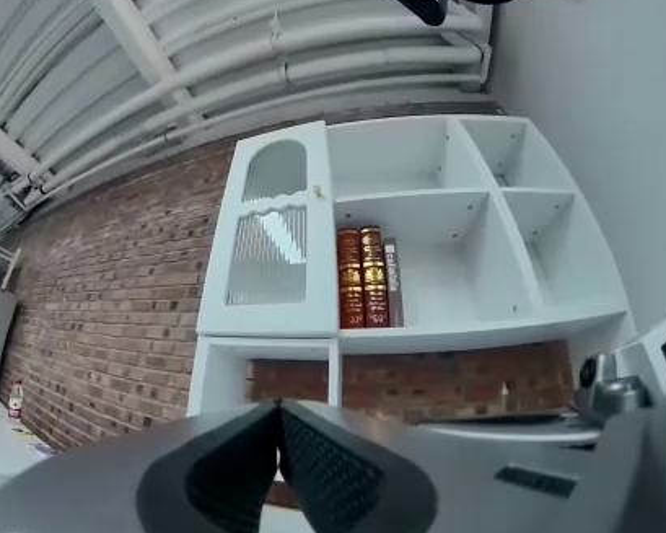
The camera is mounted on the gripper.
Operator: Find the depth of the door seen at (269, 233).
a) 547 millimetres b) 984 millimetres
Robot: a) 547 millimetres
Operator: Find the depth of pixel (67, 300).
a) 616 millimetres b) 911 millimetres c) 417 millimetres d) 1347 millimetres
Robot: b) 911 millimetres
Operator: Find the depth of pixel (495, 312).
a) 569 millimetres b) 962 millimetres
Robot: a) 569 millimetres
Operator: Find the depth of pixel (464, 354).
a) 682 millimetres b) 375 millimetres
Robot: a) 682 millimetres
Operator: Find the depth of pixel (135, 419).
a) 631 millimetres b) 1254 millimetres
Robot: a) 631 millimetres
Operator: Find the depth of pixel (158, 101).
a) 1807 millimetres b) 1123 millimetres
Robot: b) 1123 millimetres
